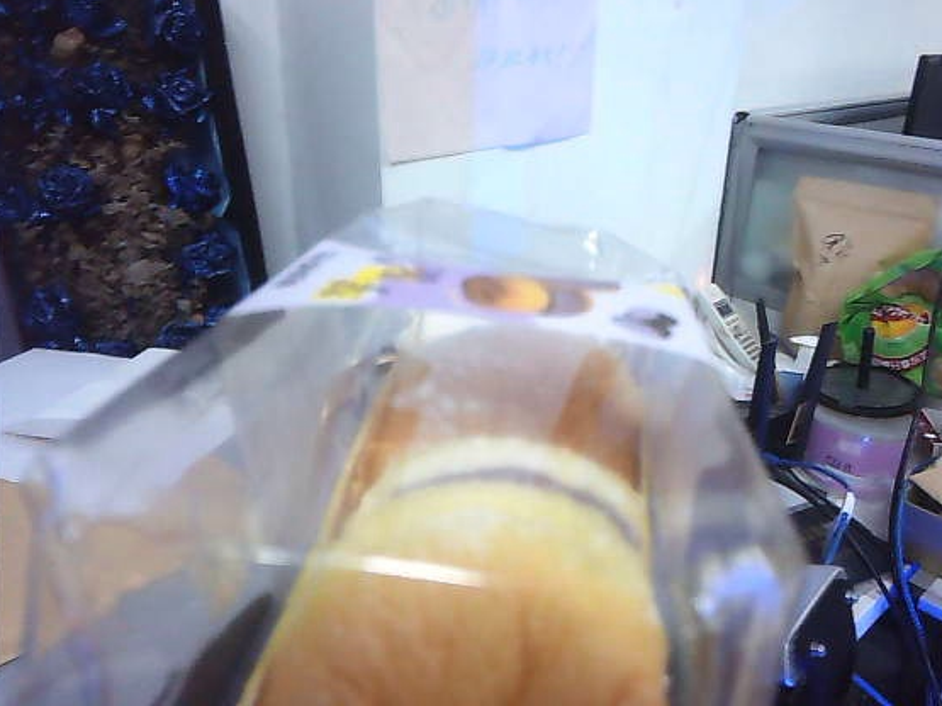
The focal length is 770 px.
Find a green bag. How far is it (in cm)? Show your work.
Location: (895, 302)
Edge pixels: (879, 273), (939, 395)
Span in pixels = √((939 − 879)² + (395 − 273)²) = 136 px
Actual span ≈ 17.9 cm
Distance from the camera = focal length × actual span / span in pixels = 770 × 17.9 / 136 = 101.3 cm
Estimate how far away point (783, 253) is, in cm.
135.4
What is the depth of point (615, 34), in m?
0.930
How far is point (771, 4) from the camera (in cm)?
136.6
